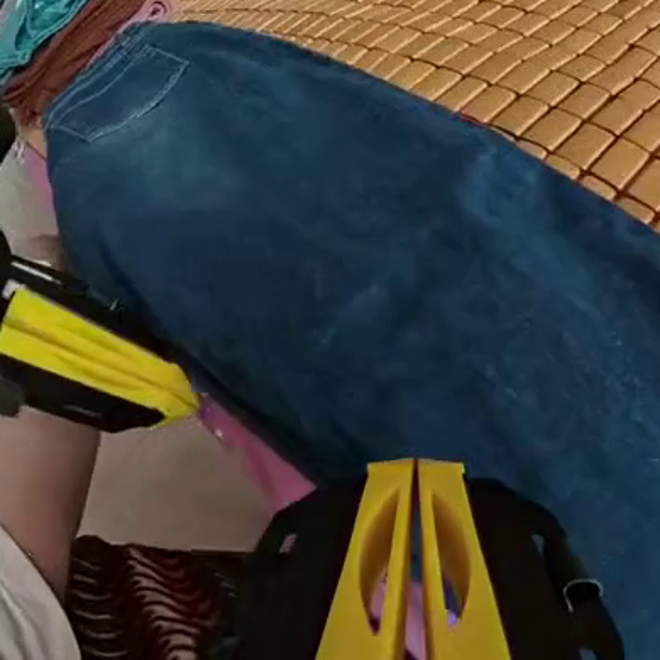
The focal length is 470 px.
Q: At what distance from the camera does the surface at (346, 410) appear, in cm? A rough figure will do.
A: Roughly 20 cm.
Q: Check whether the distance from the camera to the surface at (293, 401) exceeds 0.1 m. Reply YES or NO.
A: YES
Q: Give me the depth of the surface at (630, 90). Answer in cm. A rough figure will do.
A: It's 24 cm away.
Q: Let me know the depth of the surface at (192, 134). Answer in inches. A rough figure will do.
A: Its depth is about 14 in.
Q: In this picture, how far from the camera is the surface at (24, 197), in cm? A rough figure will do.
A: It's 46 cm away.
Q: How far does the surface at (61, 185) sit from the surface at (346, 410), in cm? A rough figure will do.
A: approx 35 cm
